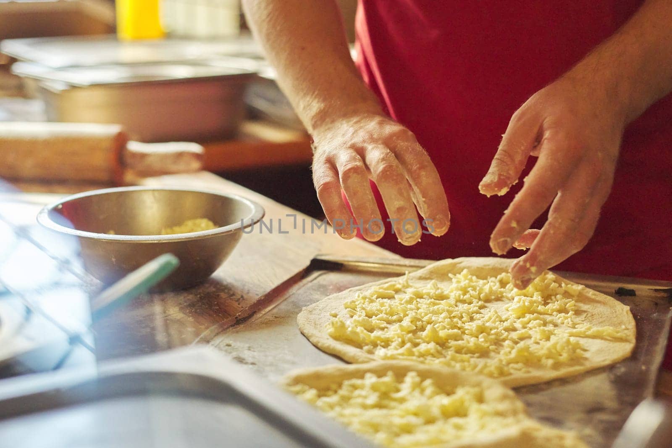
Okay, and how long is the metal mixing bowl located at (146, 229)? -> About 8.0 inches
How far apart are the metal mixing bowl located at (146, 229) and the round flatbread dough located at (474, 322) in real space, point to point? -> About 13.6 inches
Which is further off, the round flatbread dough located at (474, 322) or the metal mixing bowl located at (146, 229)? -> The metal mixing bowl
